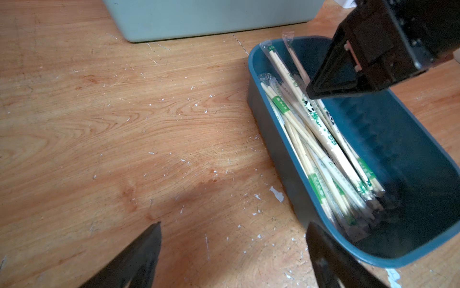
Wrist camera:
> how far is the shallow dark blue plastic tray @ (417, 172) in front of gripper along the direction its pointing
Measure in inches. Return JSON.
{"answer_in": 3.4}
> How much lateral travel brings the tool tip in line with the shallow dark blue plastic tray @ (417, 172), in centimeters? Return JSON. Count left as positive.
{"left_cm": -21.5}
